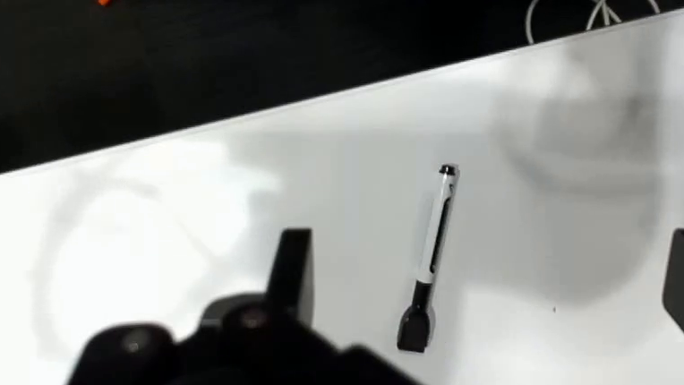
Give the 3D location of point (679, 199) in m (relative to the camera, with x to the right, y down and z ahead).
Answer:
(0.222, 0.004, 0.425)

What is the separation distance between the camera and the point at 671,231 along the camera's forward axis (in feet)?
1.408

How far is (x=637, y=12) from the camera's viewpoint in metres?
1.080

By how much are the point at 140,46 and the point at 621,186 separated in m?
0.831

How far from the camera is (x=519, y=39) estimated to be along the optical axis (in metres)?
1.081

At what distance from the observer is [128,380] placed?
10.0cm

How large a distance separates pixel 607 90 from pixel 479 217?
0.369 feet

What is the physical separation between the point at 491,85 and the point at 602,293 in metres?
0.161

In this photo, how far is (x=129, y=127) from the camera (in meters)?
1.062

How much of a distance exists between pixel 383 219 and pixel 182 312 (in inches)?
5.47

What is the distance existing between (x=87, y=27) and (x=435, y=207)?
828 mm

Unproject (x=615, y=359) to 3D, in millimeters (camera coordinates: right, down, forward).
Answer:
(188, 115, 447)

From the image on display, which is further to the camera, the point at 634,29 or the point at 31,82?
the point at 31,82

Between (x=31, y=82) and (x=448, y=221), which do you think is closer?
(x=448, y=221)

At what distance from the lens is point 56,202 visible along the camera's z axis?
0.396 metres

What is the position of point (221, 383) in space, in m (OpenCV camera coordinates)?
(-0.020, 0.033, 0.114)

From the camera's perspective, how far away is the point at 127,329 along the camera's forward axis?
0.110 metres

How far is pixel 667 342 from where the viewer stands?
1.466ft

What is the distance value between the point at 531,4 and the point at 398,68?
24.1 centimetres

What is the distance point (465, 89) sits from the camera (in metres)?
0.399

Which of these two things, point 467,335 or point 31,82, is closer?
point 467,335
